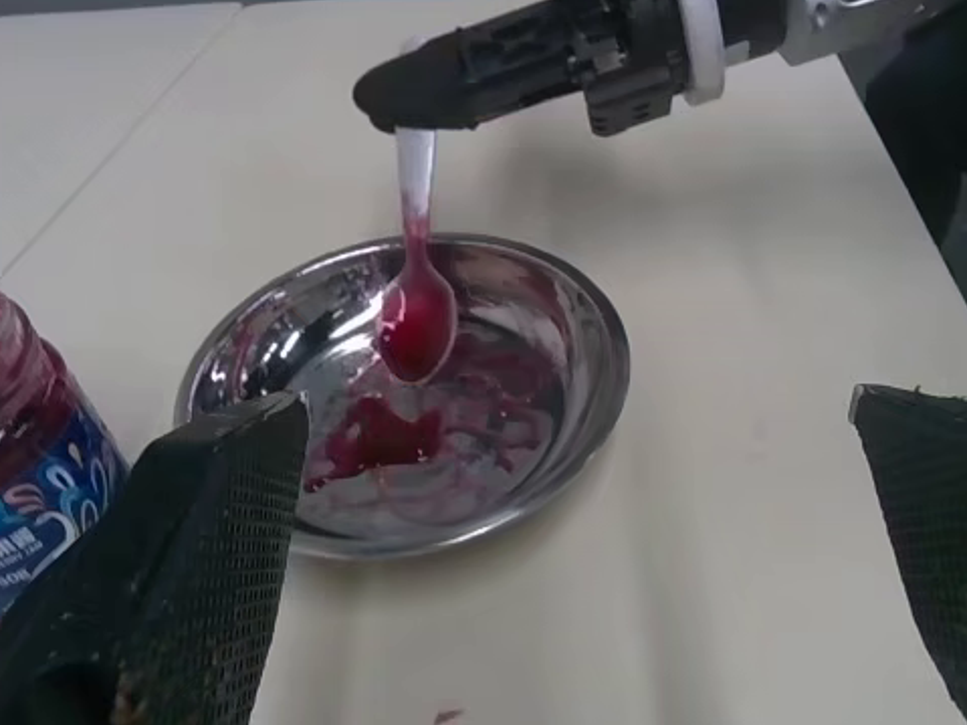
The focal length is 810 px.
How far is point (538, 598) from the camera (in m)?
0.20
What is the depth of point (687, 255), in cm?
30.8
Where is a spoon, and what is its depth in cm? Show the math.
Location: (412, 269)
Opposite edges: (417, 130), (417, 382)
Span in pixels = 382 - 130 = 252 px
True span ~ 8.0 cm
Distance from the camera = focal length * true span / span in pixels = 810 * 8.0 / 252 = 25.7 cm
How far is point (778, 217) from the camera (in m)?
0.32
